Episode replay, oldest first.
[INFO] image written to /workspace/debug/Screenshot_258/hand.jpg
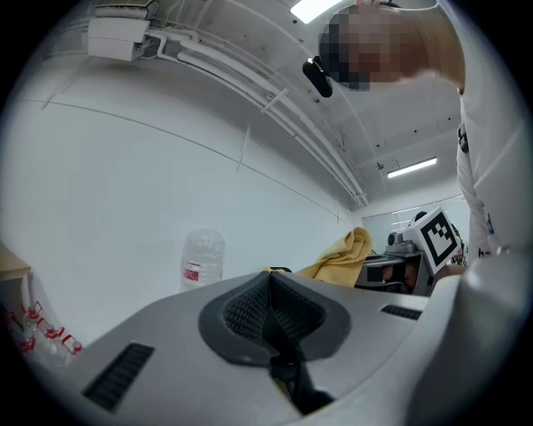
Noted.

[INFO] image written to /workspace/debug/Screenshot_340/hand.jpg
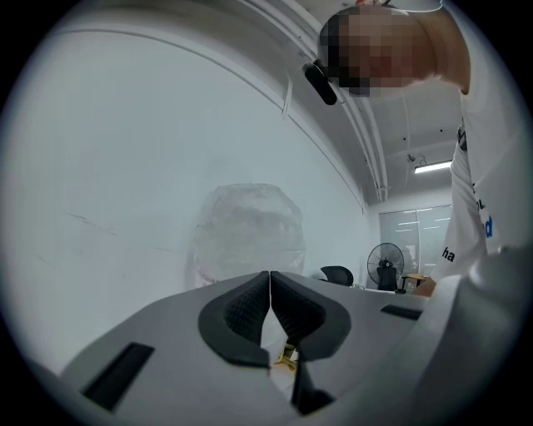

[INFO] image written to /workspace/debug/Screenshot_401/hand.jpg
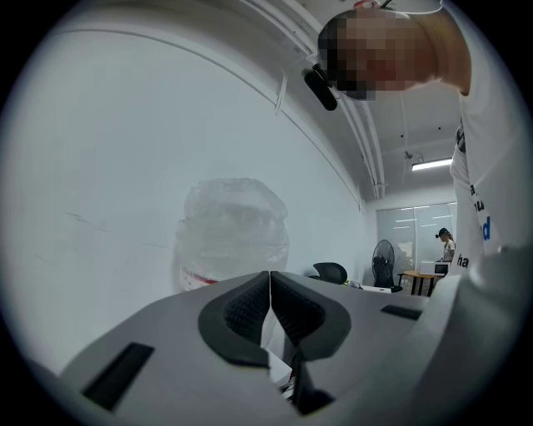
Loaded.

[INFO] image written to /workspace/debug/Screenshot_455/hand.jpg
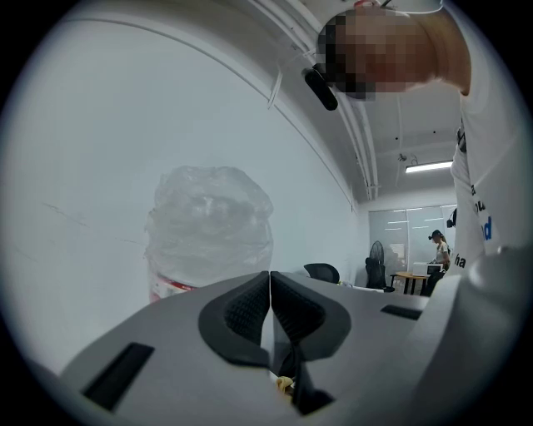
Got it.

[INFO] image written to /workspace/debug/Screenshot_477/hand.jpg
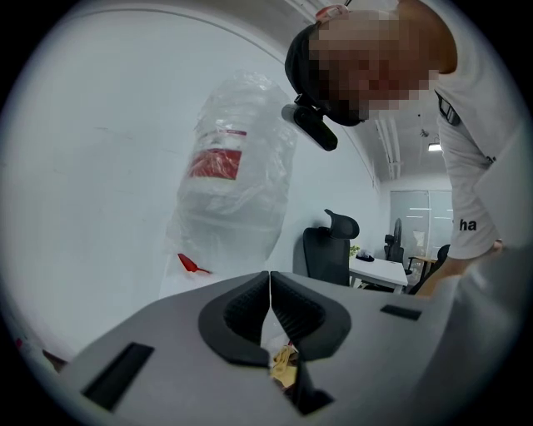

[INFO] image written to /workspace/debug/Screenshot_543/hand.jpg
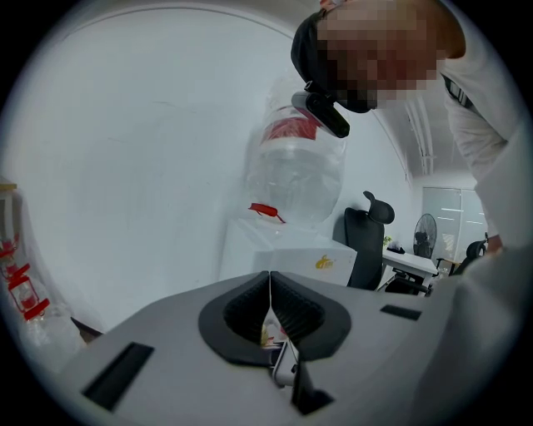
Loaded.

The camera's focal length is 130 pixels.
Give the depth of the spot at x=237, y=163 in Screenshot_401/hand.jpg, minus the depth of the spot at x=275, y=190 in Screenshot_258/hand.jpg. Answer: -0.981 m.
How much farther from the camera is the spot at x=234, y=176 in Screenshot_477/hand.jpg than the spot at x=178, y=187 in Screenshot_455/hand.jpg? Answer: 0.036 m.
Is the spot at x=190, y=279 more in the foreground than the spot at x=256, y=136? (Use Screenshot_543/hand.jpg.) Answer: Yes.
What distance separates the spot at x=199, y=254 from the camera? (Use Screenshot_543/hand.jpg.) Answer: 0.368 m.
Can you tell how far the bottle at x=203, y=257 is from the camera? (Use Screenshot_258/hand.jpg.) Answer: 0.620 m.
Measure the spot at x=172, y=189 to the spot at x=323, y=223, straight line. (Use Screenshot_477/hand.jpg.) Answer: 0.863 m.
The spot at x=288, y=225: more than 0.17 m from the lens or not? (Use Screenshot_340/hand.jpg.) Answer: Yes.
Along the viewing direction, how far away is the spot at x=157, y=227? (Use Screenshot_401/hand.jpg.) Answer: 0.289 m.
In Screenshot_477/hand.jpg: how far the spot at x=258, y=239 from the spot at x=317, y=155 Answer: 0.795 m.
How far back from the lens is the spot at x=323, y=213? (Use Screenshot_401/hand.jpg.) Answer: 1.014 m.
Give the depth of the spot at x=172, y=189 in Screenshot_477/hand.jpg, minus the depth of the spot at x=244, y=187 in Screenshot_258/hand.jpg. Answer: -0.872 m.
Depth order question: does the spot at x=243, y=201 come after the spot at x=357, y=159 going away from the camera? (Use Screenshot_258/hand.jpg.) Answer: No.
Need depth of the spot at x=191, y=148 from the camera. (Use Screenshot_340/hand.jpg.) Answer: 0.358 m.
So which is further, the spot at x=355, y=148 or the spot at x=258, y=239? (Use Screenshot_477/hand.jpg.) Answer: The spot at x=355, y=148.
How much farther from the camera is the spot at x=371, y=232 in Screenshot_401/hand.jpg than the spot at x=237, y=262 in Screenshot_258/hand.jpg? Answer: 2.130 m.
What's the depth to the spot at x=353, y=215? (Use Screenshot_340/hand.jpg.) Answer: 1.618 m.
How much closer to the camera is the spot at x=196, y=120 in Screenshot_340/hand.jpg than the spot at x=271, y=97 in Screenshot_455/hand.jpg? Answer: 0.322 m.
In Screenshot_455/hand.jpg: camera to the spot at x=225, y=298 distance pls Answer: 0.063 m.
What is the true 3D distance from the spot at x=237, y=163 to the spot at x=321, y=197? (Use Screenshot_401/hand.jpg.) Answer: 0.785 m.
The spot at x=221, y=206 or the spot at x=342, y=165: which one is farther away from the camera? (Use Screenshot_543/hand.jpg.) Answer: The spot at x=221, y=206.
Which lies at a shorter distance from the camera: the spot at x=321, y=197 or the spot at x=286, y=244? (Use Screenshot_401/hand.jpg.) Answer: The spot at x=286, y=244.
